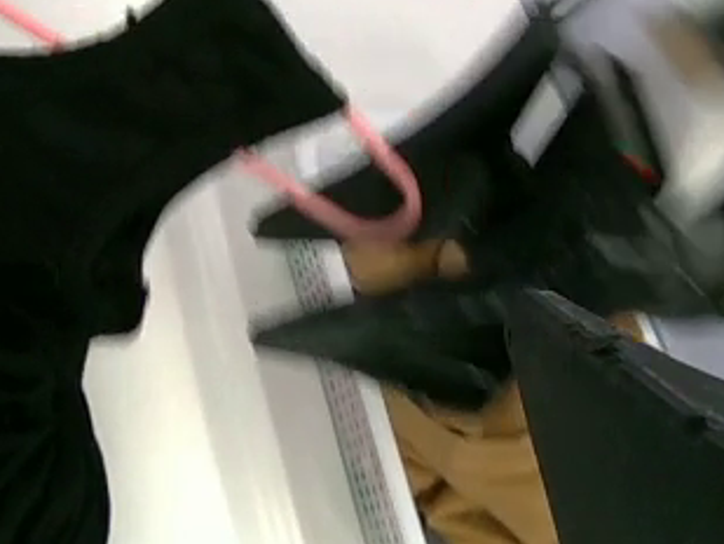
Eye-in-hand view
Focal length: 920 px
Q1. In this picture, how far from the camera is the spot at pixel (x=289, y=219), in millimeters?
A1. Estimated at 314 mm.

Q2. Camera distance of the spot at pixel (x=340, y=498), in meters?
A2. It's 0.643 m away.

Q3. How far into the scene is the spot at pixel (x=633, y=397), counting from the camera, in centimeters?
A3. Approximately 11.3 cm.

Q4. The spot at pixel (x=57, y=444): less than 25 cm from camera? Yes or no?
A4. No

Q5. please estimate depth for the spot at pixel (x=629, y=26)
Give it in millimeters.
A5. Estimated at 961 mm.

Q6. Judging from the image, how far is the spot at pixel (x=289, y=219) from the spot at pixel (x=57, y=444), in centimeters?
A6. I get 26.4 cm.

